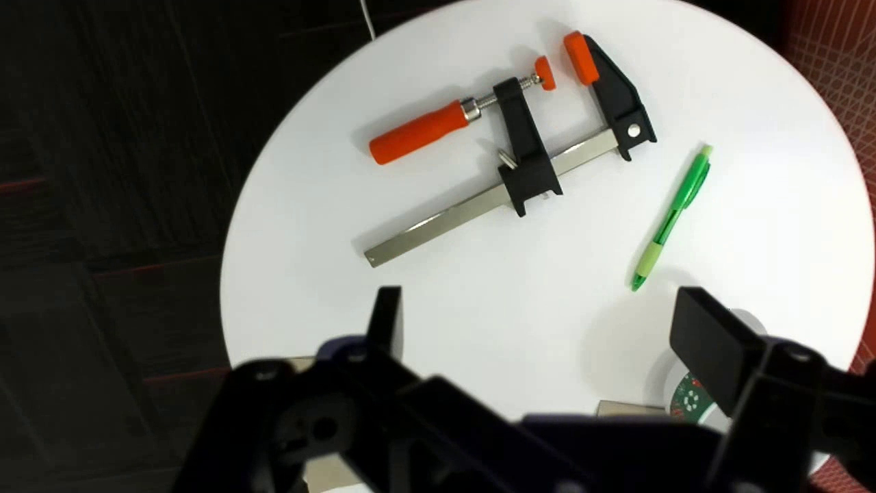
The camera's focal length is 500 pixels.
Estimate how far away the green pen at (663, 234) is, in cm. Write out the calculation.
True span ~ 13.4 cm
Opposite edges: (633, 290), (711, 147)
Span in the image = sqrt((711 - 633)**2 + (290 - 147)**2) = 163 px
Distance from the camera = focal length * true span / span in the image = 500 * 13.4 / 163 = 41.1 cm
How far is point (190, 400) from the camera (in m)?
1.413
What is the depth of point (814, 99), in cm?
38.8
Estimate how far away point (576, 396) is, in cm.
49.9
